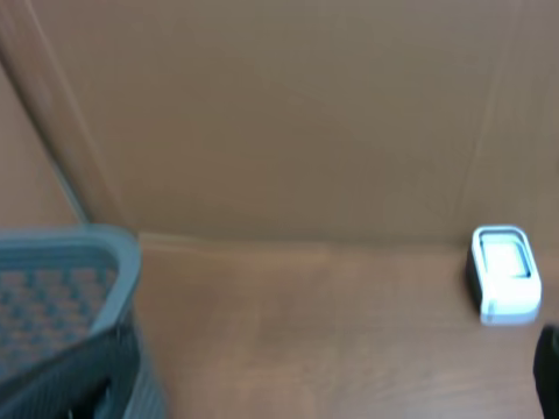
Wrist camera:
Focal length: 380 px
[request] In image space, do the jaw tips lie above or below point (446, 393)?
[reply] above
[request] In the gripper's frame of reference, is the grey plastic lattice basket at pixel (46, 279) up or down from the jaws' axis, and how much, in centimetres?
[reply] down: 15.2 centimeters
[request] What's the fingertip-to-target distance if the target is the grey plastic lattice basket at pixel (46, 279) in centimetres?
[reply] 39.6 centimeters
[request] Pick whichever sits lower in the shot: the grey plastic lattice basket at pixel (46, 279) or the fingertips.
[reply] the fingertips
